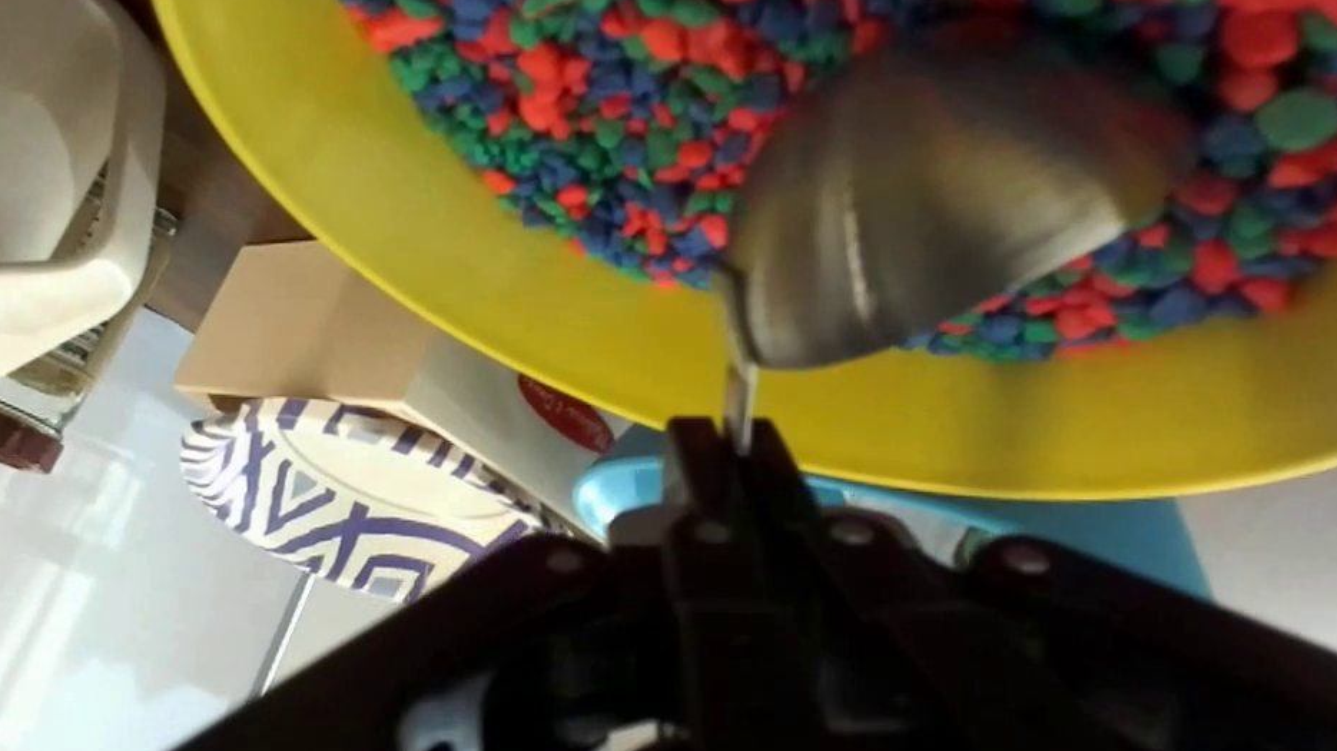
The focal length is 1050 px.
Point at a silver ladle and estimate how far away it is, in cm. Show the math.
Position in the image: (936, 170)
Endpoints: (839, 72), (975, 306)
Apparent size = √((975 − 839)² + (306 − 72)²) = 271 px
Physical size ≈ 3.4 cm
Distance = focal length × physical size / apparent size = 1050 × 3.4 / 271 = 13.2 cm
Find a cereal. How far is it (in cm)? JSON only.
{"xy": [581, 69], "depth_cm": 17.8}
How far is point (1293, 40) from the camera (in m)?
0.119
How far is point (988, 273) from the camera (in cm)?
13.0
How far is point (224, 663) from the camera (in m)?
1.669
